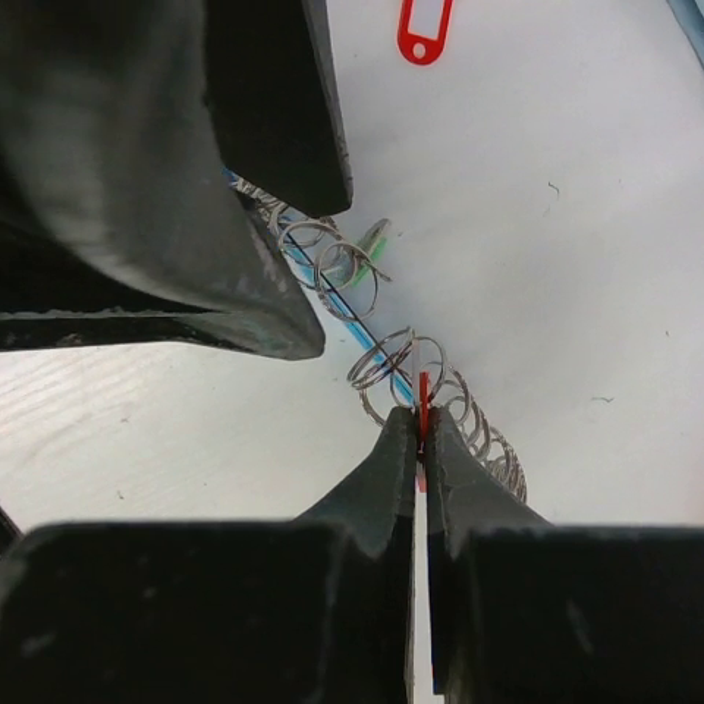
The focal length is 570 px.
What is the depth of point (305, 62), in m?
0.09
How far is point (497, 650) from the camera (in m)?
0.03
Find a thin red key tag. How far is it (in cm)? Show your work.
Position in the image: (423, 22)
Endpoints: (400, 27), (446, 34)
Span in the image = sqrt((446 - 400)^2 + (34 - 27)^2) = 47 px
Actual span ≈ 2.1 cm
Depth = focal length * actual span / span in the image = 570 * 2.1 / 47 = 25.5 cm
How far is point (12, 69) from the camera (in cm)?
3.6
